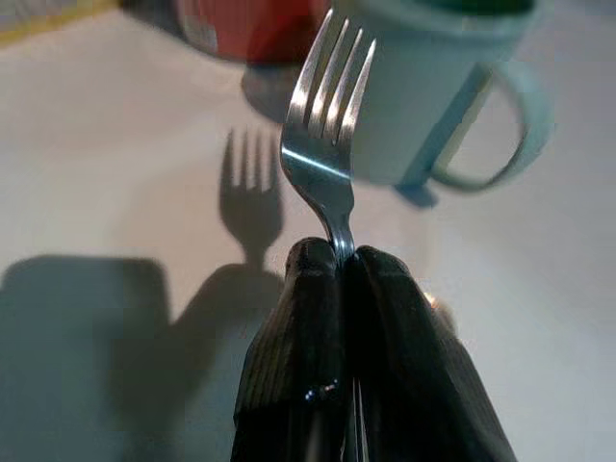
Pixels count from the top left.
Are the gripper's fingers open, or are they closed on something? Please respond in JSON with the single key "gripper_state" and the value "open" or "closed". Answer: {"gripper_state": "closed"}
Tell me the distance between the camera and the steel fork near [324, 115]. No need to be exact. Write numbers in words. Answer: Five inches.
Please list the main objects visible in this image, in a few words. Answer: Fork, black gripper fingers, pale blue-green mug, red object
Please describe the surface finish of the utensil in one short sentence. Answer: The utensil has a smooth, shiny metallic finish.
